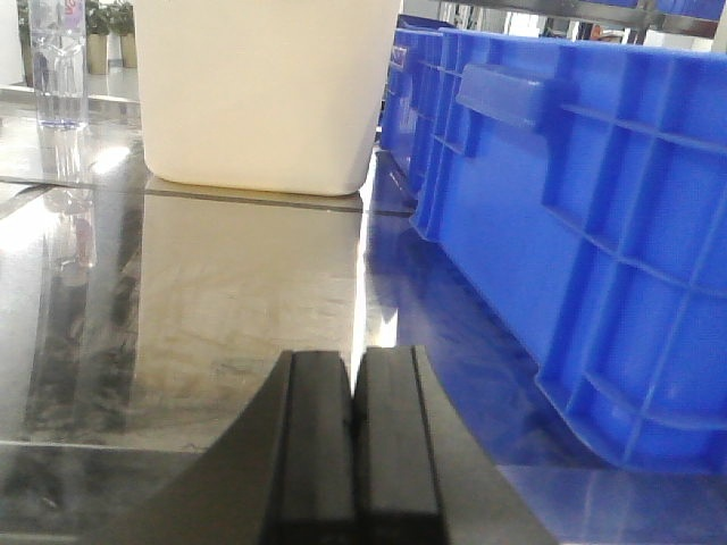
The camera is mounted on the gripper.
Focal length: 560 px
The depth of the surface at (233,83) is 50.4 cm.
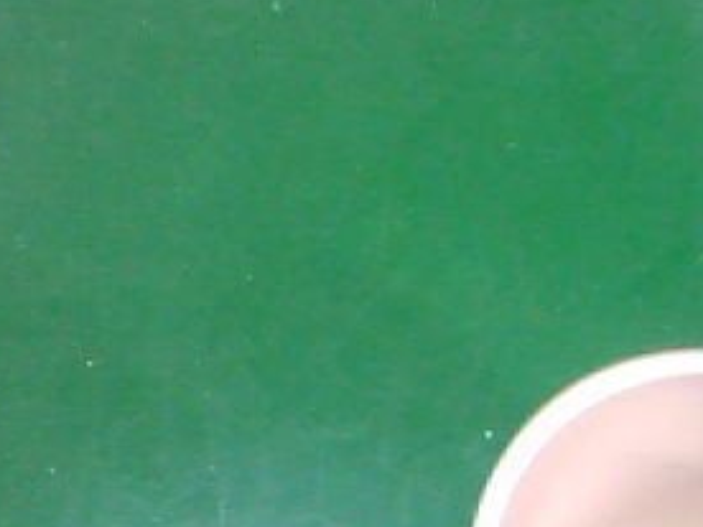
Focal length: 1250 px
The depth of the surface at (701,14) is 37.5 cm.
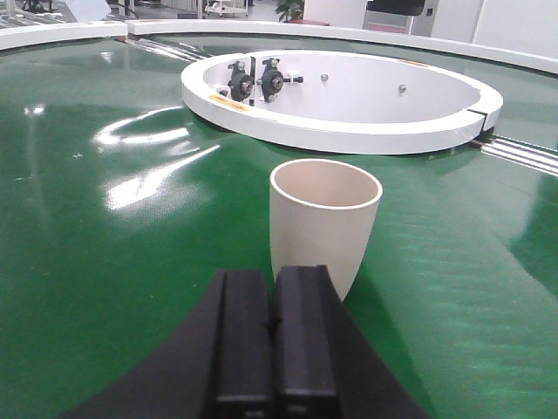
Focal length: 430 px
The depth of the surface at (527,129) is 77.3 cm.
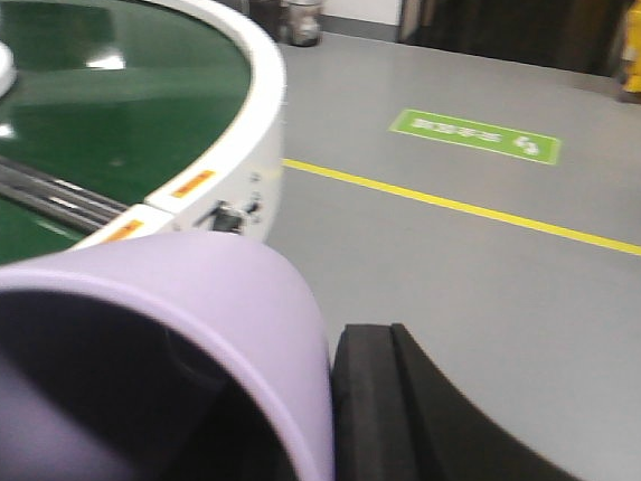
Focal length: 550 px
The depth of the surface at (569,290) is 184.9 cm.
